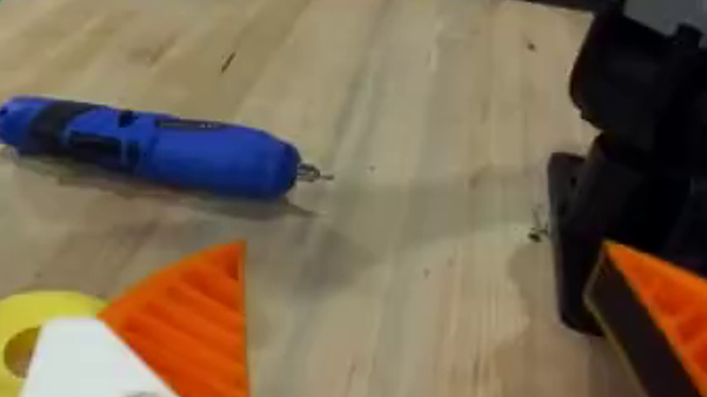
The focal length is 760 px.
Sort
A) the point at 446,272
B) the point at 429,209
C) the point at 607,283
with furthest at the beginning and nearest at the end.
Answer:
the point at 429,209, the point at 446,272, the point at 607,283

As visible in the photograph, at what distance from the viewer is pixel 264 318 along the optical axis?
40.7 cm

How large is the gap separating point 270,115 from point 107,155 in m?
0.16

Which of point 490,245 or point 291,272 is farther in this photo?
point 490,245

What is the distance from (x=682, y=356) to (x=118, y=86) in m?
0.51

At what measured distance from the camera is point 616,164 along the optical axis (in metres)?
0.46

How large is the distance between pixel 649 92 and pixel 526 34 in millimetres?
454

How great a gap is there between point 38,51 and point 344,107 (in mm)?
273

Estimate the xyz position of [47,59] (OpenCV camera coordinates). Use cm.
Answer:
(-26.3, -12.0, 63.0)

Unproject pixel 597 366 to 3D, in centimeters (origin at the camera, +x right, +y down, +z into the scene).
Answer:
(12.8, 9.0, 42.7)

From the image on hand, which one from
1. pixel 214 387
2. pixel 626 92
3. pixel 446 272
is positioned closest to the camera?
pixel 214 387

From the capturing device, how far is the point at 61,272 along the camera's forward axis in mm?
410

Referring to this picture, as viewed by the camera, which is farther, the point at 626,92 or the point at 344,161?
the point at 344,161

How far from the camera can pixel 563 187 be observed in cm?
55.3

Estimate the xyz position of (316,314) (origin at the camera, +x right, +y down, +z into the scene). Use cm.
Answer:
(-2.1, 6.4, 41.8)

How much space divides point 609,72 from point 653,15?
34mm

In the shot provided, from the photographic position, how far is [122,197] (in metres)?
0.48

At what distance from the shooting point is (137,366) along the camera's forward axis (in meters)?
0.14

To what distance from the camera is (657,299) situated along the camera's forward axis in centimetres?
19.8

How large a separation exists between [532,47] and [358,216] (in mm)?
390

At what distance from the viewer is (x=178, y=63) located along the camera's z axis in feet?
2.16

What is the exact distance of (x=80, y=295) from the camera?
375mm

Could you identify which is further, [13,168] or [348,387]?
[13,168]
